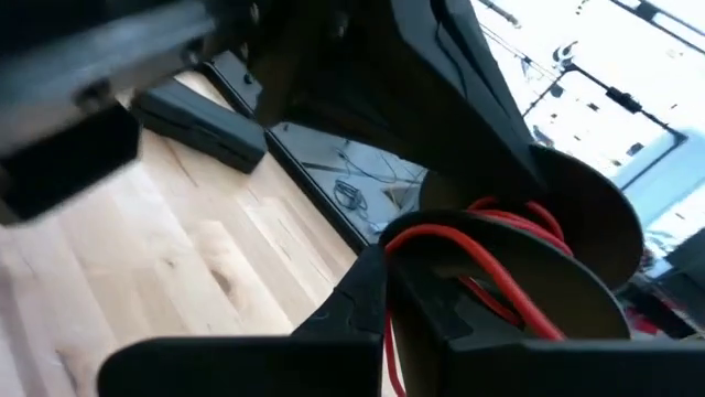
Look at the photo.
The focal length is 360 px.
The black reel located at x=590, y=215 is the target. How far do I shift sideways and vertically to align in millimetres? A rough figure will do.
Right by 55 mm and up by 17 mm.
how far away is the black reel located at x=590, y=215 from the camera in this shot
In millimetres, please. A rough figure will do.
Approximately 99 mm.
